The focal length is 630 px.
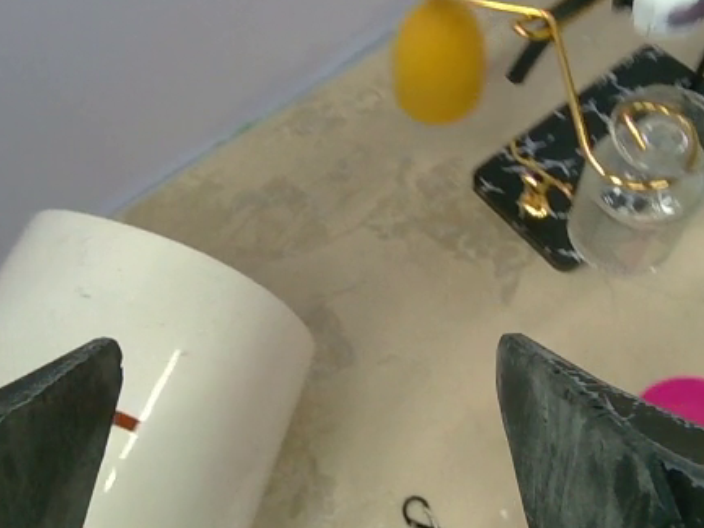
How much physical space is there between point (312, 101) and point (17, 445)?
0.667 metres

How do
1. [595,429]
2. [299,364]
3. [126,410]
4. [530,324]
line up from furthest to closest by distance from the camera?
[530,324] > [299,364] > [126,410] > [595,429]

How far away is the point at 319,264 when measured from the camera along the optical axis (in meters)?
0.639

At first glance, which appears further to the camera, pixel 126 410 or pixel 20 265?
pixel 20 265

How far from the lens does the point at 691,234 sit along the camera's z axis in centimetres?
60.4

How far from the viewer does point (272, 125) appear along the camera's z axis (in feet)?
2.368

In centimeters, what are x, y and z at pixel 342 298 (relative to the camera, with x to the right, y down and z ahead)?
(-1.0, 3.3, 62.0)

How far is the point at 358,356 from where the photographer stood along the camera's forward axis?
0.594m

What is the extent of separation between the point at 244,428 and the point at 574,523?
0.321m

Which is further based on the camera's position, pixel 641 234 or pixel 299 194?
pixel 299 194

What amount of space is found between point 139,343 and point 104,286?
41 mm

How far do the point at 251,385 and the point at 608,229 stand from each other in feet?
0.782

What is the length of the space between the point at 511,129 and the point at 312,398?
0.353 metres

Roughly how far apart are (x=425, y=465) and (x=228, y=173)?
37.3 cm

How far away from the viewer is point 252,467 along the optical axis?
1.374 feet

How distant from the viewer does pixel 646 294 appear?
1.919 feet

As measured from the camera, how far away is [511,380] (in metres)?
0.138

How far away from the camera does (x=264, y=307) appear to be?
1.330 ft

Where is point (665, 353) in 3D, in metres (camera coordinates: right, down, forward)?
(0.276, 0.078, 0.560)

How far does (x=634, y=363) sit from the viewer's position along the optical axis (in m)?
0.560

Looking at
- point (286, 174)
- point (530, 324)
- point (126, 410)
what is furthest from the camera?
point (286, 174)

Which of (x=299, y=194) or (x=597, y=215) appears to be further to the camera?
(x=299, y=194)

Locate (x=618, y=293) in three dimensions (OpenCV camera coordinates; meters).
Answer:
(0.247, 0.027, 0.589)
